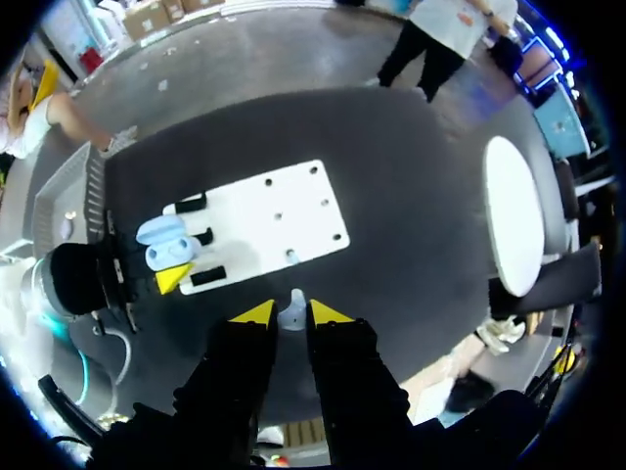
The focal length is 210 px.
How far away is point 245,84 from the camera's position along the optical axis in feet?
3.826

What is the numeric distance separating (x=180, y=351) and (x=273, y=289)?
0.728 feet

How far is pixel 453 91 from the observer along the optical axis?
128.2 cm

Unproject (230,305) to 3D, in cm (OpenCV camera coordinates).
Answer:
(-11.5, 12.7, 31.0)

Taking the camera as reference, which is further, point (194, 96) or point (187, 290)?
point (194, 96)

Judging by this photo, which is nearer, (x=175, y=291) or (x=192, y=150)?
(x=175, y=291)

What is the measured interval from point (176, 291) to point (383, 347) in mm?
390

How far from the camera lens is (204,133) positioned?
0.345 m

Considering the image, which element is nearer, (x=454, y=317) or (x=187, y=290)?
(x=187, y=290)

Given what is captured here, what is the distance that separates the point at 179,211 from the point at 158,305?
0.584 ft

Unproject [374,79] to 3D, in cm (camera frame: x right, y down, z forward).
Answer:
(58.1, -117.7, 125.7)

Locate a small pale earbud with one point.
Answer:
[291, 306]

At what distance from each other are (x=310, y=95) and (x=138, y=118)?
156.0 centimetres

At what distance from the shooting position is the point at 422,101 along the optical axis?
0.400m

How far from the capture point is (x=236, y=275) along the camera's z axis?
0.315 m

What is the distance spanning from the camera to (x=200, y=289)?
306 millimetres

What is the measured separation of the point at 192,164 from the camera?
1.098 ft

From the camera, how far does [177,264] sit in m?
0.156
